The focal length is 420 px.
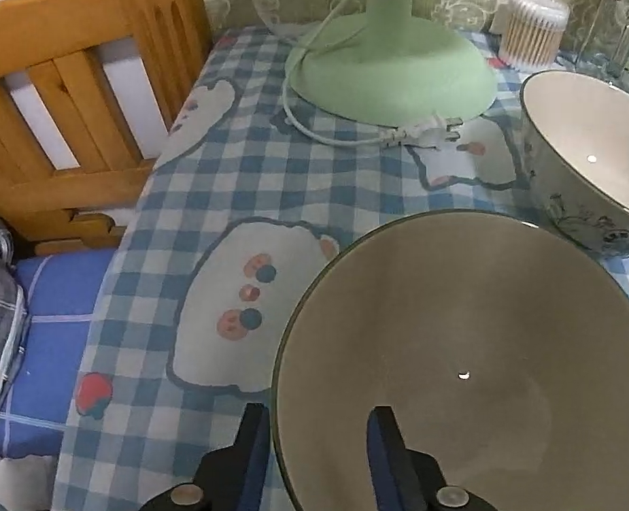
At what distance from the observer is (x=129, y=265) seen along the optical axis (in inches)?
8.62

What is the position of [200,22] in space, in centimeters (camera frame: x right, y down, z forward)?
(-11.4, -24.0, 36.8)

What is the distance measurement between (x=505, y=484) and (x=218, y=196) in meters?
0.210

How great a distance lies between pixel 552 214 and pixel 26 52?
537mm

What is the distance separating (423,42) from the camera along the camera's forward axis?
0.313m

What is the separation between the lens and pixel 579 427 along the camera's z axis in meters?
0.120

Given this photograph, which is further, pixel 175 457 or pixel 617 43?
pixel 617 43

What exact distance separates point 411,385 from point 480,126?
210 mm

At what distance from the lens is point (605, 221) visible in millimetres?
159

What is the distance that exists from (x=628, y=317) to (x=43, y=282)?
28.24 inches

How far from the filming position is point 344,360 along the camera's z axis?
5.09 inches

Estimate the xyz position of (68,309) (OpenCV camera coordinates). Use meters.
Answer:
(-0.367, 0.070, 0.543)

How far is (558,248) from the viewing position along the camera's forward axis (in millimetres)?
128

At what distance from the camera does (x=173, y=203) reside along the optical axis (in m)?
0.243

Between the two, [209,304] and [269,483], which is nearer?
[269,483]

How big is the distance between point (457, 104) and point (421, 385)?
213 mm

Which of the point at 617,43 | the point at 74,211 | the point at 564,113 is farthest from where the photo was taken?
the point at 74,211

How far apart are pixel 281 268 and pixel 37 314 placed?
53.3 cm

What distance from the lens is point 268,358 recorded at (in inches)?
7.27

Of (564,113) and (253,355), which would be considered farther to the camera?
(564,113)

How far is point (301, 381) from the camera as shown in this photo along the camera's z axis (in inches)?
4.44

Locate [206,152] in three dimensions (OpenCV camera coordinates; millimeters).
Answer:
(-72, -70, 268)

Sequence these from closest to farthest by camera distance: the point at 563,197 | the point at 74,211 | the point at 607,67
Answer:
the point at 563,197
the point at 607,67
the point at 74,211
